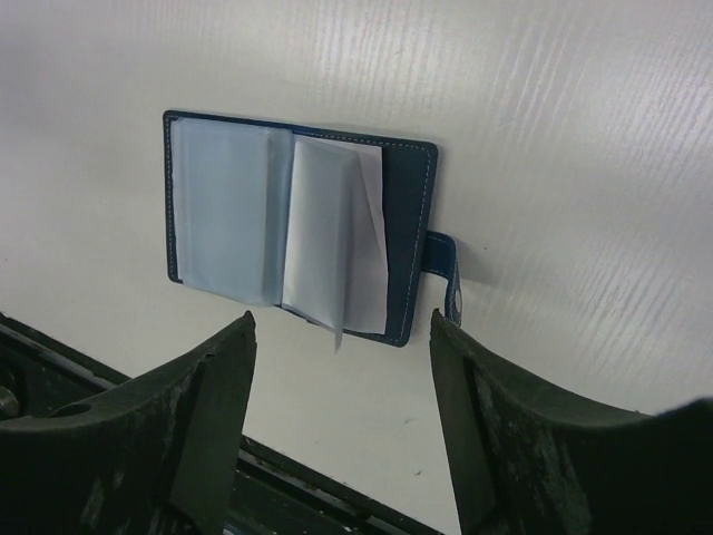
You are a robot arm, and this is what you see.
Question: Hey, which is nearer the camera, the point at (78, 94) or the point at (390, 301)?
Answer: The point at (390, 301).

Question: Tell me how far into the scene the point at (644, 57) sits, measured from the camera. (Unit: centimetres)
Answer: 16.5 cm.

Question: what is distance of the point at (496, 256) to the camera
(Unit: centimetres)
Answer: 20.6 cm.

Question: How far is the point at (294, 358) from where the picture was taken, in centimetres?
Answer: 26.7 cm.

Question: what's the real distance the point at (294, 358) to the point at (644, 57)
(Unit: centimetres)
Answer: 22.5 cm.

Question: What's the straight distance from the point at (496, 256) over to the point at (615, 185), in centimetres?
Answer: 5.7 cm.

